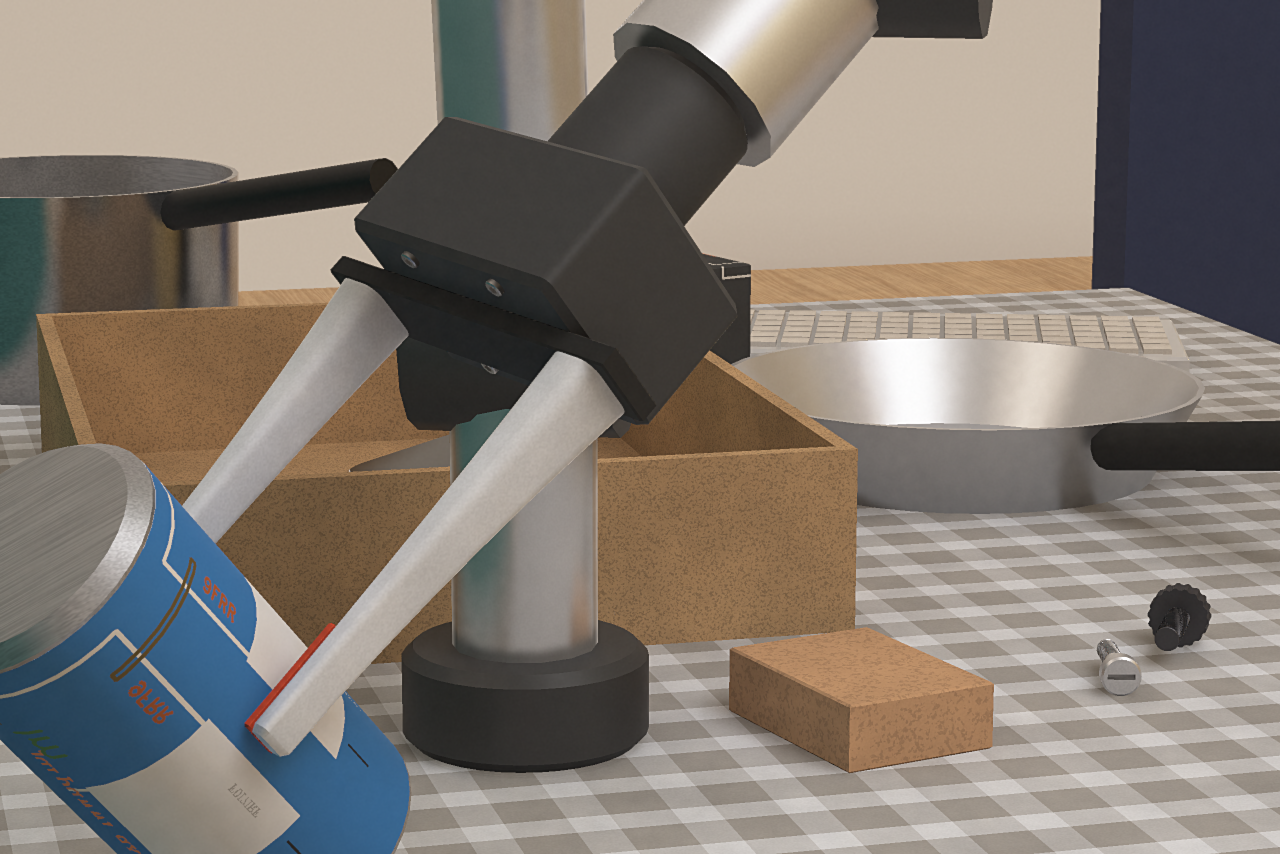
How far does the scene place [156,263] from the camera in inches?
65.83

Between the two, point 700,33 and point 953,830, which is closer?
point 700,33

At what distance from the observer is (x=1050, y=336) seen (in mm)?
1784

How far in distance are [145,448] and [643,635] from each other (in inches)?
16.72

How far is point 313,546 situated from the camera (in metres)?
1.159

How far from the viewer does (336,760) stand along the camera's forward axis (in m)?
0.715

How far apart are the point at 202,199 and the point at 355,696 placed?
0.574 meters

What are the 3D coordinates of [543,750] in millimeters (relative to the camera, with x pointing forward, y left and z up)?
(1039, 33, -111)

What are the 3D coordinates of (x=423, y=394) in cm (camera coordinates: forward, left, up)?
(103.3, 7.4, 1.1)

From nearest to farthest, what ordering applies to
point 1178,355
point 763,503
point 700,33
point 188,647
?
1. point 188,647
2. point 700,33
3. point 763,503
4. point 1178,355

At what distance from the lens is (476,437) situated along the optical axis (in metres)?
1.039

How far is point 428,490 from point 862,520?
303 millimetres

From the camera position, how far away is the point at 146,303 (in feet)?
5.488

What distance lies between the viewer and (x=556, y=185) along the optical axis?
2.404 feet

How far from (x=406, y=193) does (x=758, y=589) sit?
0.474 metres

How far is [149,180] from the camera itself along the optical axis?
182.8 centimetres

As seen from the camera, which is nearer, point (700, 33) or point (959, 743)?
point (700, 33)

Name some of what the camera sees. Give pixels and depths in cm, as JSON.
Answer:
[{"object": "box", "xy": [861, 699], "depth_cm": 104.5}]
